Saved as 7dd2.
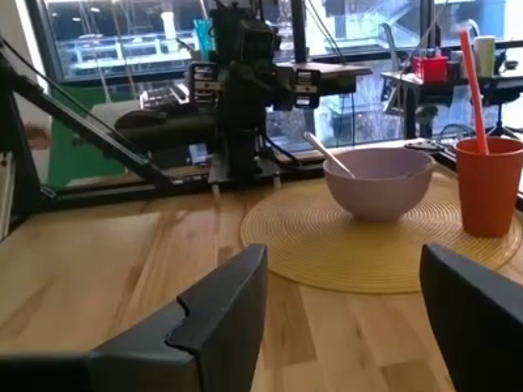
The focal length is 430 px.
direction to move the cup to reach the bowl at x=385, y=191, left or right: left
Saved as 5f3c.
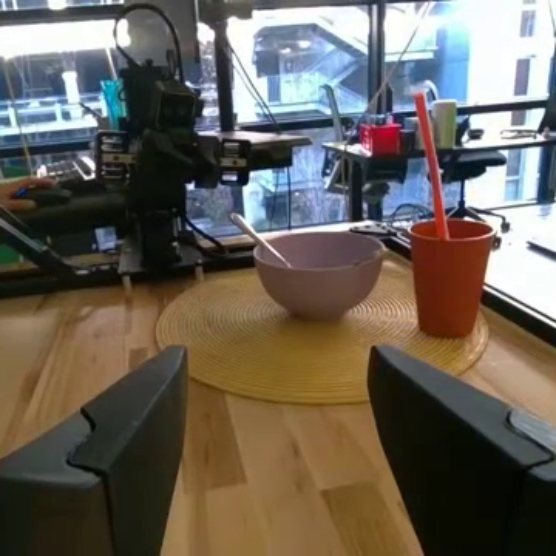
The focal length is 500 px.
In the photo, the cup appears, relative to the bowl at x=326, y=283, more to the right.
